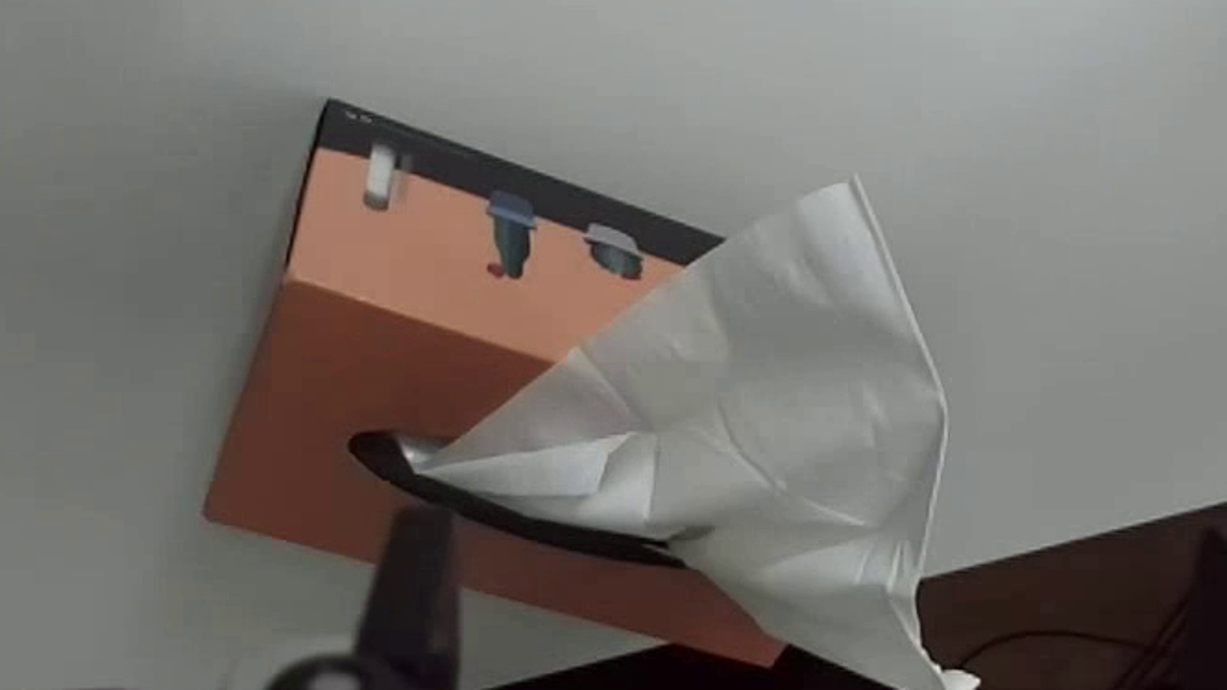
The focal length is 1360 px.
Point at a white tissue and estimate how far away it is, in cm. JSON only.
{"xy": [727, 431], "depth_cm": 43.6}
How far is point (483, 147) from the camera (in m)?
0.535
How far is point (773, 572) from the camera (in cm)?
43.8
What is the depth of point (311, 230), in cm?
44.9
